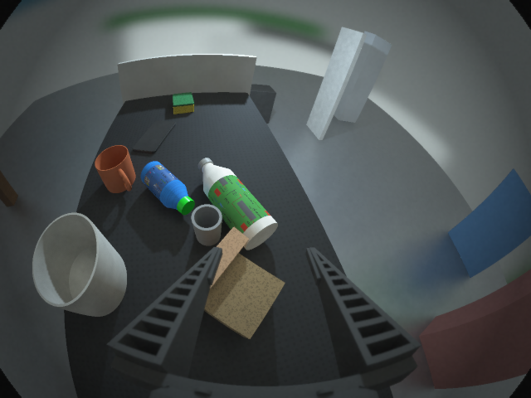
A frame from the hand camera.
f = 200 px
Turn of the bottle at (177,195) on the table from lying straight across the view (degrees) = 36 degrees
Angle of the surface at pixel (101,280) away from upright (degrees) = 1 degree
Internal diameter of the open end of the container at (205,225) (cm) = 4 cm
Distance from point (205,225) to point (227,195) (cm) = 7 cm
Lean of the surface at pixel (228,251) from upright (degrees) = 78 degrees
